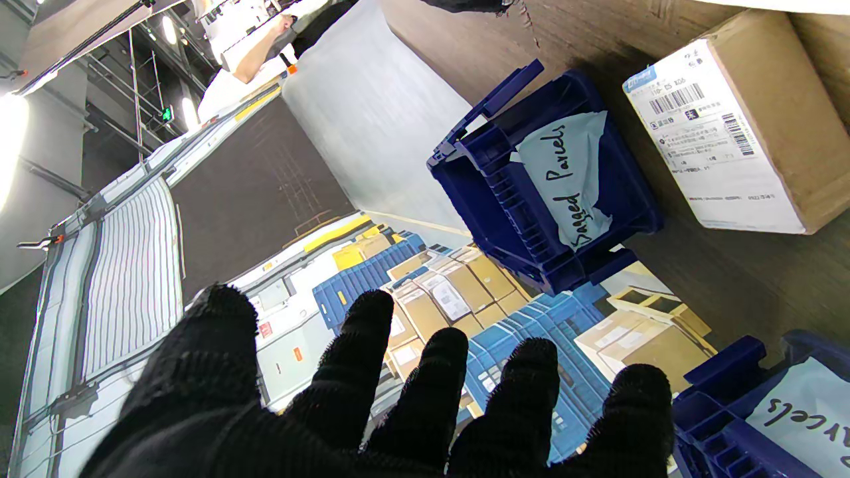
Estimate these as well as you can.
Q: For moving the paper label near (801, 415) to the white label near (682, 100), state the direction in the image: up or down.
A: up
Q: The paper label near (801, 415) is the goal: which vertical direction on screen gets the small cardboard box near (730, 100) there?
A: down
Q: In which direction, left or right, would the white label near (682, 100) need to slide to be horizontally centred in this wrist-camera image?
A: left
